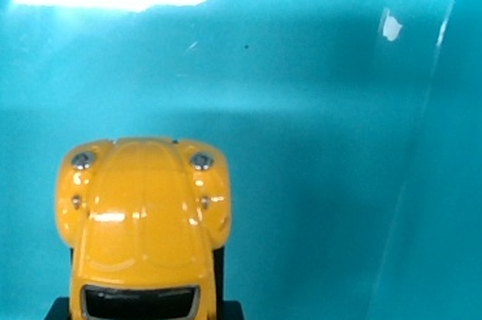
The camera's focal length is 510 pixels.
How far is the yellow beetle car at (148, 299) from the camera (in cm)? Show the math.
Real size ~ 3.8 cm
Edges: (70, 299), (218, 299)
Size in the image = 218 - 70 = 148 px
Distance = focal length * real size / size in the image = 510 * 3.8 / 148 = 13.1 cm
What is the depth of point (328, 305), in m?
0.26
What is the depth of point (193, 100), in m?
0.23
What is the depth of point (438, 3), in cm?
21.6
